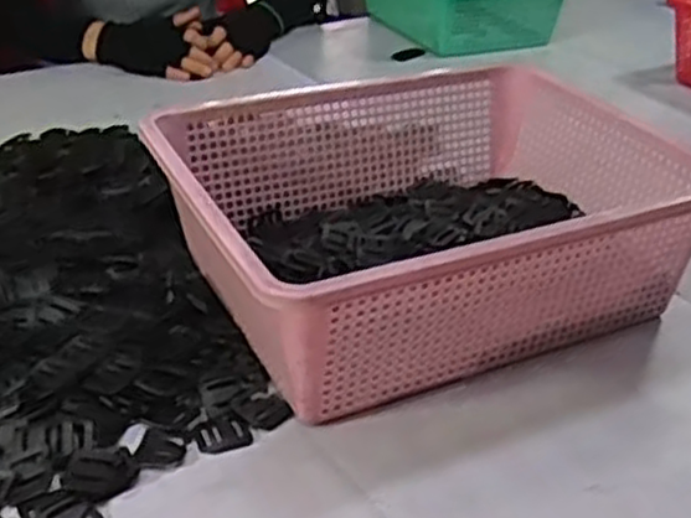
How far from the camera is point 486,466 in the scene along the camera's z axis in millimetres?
586

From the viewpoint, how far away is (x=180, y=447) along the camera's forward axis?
59.7 cm

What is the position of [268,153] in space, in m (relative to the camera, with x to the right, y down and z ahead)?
(-0.067, -0.093, 0.810)

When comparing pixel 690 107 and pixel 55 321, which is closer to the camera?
pixel 55 321

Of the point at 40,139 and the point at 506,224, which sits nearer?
the point at 506,224

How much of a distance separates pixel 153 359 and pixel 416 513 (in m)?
0.22

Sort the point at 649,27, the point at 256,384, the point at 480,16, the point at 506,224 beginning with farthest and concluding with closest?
the point at 649,27 → the point at 480,16 → the point at 506,224 → the point at 256,384

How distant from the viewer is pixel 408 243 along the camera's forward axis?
0.77 meters

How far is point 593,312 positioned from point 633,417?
8.6 cm

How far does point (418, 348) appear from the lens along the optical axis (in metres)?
0.61

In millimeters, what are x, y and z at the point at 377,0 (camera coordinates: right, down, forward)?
(51, -404, 1434)

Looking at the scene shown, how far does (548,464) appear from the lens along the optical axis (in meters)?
0.59

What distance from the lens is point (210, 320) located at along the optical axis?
0.69 meters

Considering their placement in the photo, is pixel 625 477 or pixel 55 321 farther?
pixel 55 321

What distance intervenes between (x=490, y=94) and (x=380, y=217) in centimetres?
17.6

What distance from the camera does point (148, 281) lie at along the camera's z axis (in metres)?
0.72

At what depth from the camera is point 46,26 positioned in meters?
1.43

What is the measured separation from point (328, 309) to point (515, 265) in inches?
5.39

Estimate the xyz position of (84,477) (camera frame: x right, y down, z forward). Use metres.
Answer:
(-0.154, 0.130, 0.559)

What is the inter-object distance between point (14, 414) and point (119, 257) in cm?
18.3

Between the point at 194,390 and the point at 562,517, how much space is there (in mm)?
255

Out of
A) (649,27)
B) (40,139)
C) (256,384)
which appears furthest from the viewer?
(649,27)

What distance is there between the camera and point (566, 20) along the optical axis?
1639mm
